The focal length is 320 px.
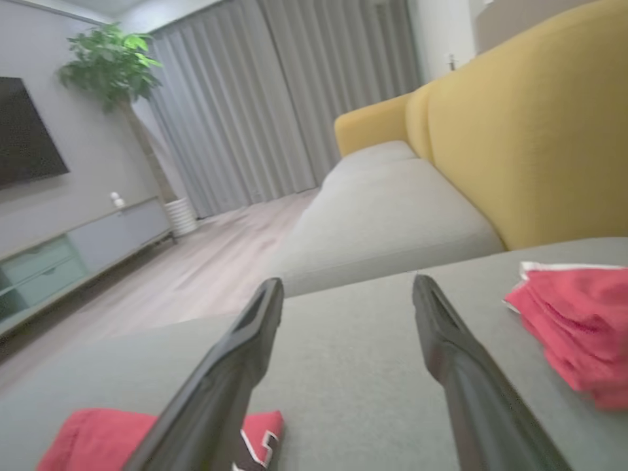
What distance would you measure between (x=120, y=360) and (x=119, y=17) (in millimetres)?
4444

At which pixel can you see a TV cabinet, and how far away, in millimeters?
[23,274], 2003 millimeters

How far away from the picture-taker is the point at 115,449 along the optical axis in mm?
265

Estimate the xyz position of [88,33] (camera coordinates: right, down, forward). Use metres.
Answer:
(-2.154, -1.938, 3.331)

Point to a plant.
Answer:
(111, 65)

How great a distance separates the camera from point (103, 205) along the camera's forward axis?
304.0 centimetres

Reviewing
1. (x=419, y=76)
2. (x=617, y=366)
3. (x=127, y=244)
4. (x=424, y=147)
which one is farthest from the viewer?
(x=419, y=76)

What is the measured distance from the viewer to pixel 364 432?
0.241 meters

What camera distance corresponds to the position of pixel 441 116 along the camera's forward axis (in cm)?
118.6

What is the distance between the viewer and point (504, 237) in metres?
0.643

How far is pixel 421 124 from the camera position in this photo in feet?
5.480

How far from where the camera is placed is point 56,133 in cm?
276.8

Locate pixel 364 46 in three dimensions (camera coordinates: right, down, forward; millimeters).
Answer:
(540, -1992, 3501)

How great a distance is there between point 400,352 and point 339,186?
1.166 metres

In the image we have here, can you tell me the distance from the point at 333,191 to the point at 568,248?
1.028m

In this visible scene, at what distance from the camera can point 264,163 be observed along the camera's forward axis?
4120 millimetres

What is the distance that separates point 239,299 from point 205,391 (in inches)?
61.44

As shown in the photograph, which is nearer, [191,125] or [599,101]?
[599,101]
